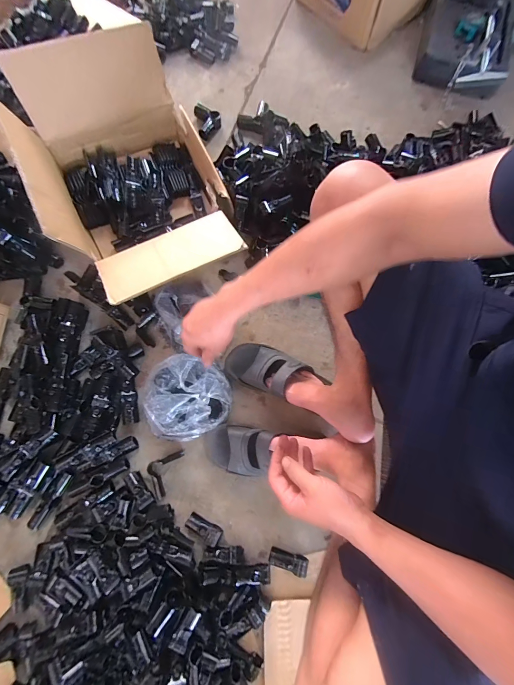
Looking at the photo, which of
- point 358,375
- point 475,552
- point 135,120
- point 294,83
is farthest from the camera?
point 294,83

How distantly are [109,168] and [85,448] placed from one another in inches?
26.22

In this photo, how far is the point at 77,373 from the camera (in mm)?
710

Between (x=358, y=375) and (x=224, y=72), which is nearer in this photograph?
(x=358, y=375)

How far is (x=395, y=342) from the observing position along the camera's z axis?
461 millimetres

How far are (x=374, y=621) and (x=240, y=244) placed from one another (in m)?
0.647

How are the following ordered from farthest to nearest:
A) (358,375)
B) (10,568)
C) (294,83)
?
(294,83) → (10,568) → (358,375)

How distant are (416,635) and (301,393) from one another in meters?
0.396

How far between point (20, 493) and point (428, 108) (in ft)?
4.957

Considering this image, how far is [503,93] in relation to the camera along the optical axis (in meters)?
1.018

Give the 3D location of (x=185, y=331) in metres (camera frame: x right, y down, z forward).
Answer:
(-0.119, -0.016, 0.496)

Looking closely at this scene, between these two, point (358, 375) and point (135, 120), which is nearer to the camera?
point (358, 375)

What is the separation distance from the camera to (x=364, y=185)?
0.453 m

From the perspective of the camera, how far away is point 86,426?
66.3cm

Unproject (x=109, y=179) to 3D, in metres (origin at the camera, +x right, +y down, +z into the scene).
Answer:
(-0.359, -0.393, 0.743)

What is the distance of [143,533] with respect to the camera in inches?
24.32

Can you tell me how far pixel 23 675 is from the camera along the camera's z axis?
1.833 feet

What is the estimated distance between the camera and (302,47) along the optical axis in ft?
3.261

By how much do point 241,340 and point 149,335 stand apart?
22.9cm

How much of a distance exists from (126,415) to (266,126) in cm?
87.1

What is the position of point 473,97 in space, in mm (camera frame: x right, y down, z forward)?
(680, -766, 980)

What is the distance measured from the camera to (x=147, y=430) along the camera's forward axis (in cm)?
69.9

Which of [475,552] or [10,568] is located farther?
[10,568]
